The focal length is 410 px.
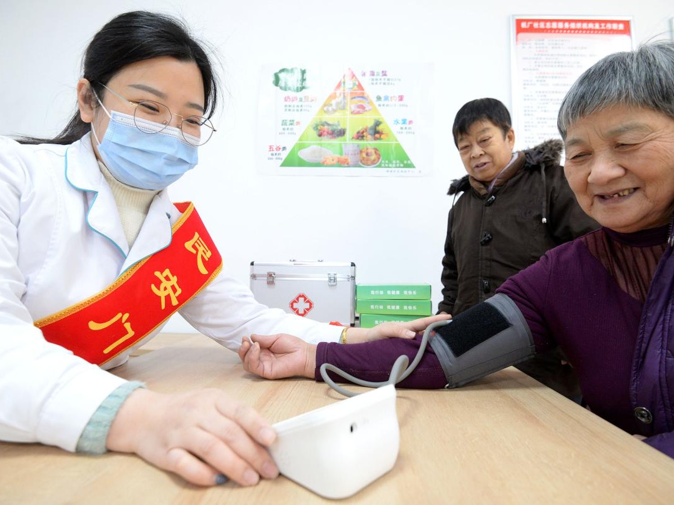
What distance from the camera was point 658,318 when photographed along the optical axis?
616 mm

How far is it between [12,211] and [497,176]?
147 centimetres

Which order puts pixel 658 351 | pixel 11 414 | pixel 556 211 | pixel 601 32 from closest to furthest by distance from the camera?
pixel 11 414
pixel 658 351
pixel 556 211
pixel 601 32

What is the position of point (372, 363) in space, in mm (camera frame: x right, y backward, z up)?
(66, -749, -204)

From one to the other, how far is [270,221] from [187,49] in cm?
136

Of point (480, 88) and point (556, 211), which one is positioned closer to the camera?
point (556, 211)

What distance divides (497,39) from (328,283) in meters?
1.58

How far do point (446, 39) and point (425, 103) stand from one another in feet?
1.19

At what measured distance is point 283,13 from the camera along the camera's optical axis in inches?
86.9

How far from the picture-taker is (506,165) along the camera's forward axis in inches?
62.6

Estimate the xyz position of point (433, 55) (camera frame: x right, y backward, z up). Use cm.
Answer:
(52, -218, 106)

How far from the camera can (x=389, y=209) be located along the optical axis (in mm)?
2163

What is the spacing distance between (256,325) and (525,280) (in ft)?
1.97

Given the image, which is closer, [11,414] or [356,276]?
[11,414]

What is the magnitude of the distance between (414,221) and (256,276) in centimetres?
86

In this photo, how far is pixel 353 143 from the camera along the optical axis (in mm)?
2184

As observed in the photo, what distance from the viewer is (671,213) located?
67 centimetres

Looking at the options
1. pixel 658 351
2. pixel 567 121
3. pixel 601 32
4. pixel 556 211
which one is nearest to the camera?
pixel 658 351

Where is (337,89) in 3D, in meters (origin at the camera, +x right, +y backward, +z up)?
(0.00, -2.20, 0.87)

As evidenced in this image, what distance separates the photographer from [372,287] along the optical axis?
6.12ft

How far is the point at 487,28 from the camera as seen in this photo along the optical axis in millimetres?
2161

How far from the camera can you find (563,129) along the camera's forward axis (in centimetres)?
75
